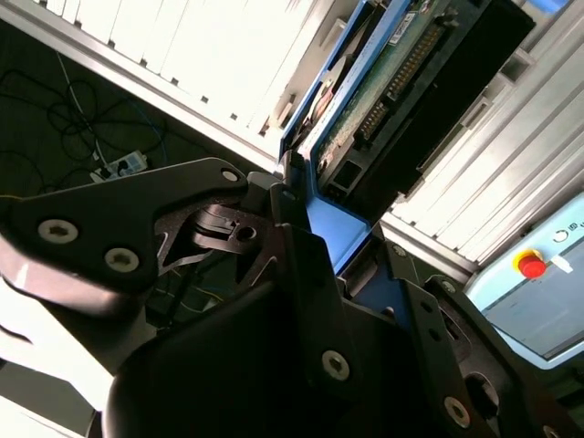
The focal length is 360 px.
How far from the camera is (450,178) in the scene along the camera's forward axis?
1.528ft

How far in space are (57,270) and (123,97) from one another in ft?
4.592

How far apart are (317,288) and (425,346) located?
0.094ft

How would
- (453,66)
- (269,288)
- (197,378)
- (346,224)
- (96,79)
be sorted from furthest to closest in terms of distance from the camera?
(96,79) > (346,224) > (453,66) > (269,288) > (197,378)

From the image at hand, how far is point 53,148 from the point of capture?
1367 mm

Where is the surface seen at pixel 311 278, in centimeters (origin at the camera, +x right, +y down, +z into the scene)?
(0.5, 1.4, 8.4)

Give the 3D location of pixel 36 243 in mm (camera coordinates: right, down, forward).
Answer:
(-45, 5, 64)

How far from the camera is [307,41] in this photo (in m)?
0.398

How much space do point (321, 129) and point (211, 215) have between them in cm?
8.2

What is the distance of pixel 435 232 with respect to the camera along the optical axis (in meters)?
0.505

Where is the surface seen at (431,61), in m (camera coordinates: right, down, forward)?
(0.045, -0.050, 0.115)

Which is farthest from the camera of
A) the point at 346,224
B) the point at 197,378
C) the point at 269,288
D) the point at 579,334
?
the point at 579,334

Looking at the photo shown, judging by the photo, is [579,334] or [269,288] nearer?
[269,288]

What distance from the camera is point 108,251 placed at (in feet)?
0.231

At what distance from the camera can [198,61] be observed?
415 millimetres

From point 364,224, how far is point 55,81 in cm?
149.1

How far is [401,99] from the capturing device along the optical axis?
0.121 metres

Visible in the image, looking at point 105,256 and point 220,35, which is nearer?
point 105,256

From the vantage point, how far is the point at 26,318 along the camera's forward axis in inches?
2.72

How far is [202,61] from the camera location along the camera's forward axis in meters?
0.415

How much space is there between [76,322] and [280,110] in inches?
15.34

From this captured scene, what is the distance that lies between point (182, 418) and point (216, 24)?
42.4 centimetres

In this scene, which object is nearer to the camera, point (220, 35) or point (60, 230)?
point (60, 230)
